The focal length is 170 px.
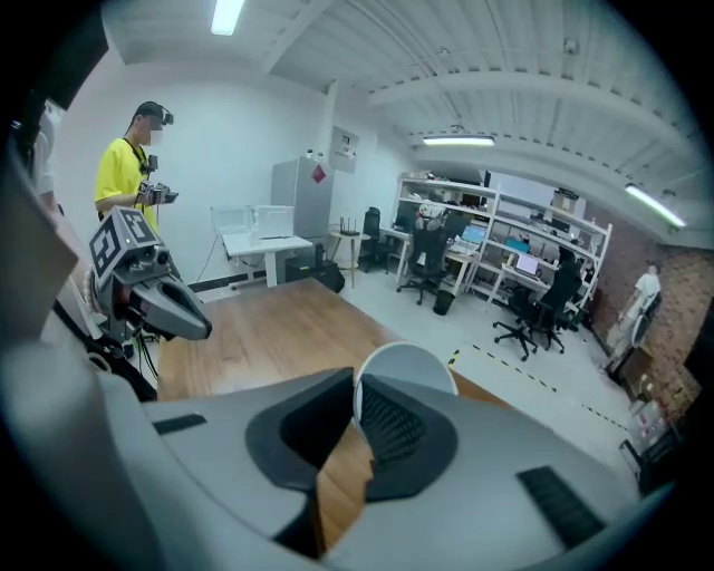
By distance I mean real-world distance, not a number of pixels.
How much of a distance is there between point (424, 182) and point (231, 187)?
309.2 cm

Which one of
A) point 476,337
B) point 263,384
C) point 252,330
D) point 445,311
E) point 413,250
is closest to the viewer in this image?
point 263,384

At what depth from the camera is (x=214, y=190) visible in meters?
1.29

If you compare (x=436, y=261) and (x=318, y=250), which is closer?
(x=318, y=250)

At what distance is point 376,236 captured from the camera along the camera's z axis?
300.3 centimetres

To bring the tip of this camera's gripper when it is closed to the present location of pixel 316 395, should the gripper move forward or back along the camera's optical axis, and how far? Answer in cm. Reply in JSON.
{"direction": "back", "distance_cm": 2.5}

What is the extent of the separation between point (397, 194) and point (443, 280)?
2004 mm

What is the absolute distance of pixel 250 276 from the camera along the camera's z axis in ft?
6.34

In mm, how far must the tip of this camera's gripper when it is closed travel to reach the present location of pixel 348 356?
317

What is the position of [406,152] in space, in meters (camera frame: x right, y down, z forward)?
(1.058, -2.734, 2.941)

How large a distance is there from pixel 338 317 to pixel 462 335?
1.72 metres

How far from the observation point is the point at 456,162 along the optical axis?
264.0cm

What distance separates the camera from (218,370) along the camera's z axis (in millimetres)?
281

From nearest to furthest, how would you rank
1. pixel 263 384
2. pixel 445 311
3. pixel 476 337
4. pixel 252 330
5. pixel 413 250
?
pixel 263 384
pixel 252 330
pixel 476 337
pixel 445 311
pixel 413 250

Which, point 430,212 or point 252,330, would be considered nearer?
point 252,330

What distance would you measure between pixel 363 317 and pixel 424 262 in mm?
1702

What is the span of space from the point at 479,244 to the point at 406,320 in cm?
146.0

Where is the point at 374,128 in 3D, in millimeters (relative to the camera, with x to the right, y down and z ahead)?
(283, -2417, 2096)

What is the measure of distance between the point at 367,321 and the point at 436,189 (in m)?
3.73

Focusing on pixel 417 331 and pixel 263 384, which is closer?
pixel 263 384

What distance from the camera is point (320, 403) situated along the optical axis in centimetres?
8.2

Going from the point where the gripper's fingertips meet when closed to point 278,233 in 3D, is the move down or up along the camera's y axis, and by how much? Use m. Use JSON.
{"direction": "up", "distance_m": 0.445}

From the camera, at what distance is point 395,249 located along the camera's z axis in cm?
308.6

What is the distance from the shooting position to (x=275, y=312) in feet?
1.64

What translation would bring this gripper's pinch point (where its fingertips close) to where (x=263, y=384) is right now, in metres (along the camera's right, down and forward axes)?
(-0.181, 0.156, 0.180)

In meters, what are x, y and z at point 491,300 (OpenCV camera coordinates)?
(2.035, 0.280, 2.127)

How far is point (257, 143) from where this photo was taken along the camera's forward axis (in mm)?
1355
